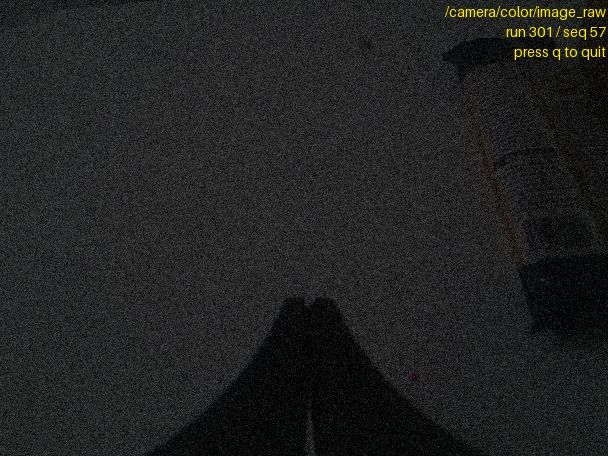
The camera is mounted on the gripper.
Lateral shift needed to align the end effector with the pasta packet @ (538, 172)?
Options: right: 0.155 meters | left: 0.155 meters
right: 0.155 meters

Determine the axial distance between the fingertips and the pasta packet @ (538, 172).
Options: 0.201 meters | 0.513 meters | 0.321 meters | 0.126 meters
0.201 meters

